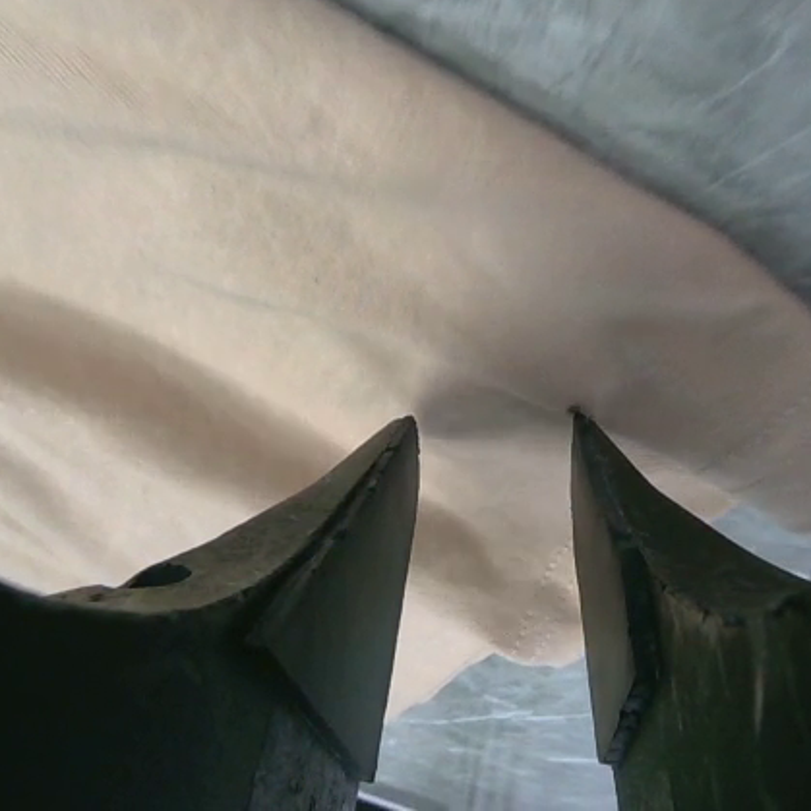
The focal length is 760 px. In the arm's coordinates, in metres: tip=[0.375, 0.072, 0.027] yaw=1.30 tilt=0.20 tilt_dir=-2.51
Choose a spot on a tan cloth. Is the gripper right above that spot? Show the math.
Tan cloth: pixel (204, 231)
Where the gripper would land: (498, 408)
Gap right in the image: about -0.053 m
Gap up in the image: about 0.038 m
Image right, in the arm's axes = (cos(yaw), sin(yaw)) = (cos(1.30), sin(1.30)) = (0.267, 0.964)
Image up, in the arm's axes = (-sin(yaw), cos(yaw)) = (-0.964, 0.267)
Move = gap right * image right + gap up * image up = -0.053 * (0.267, 0.964) + 0.038 * (-0.964, 0.267) = (-0.051, -0.041) m
New position = tip + move = (0.375, 0.072) + (-0.051, -0.041) = (0.324, 0.031) m
Distance to move = sqrt((-0.051)^2 + (-0.041)^2) = 0.065 m
Lined up (within 0.02 m)? 0.065 >= 0.02, so no
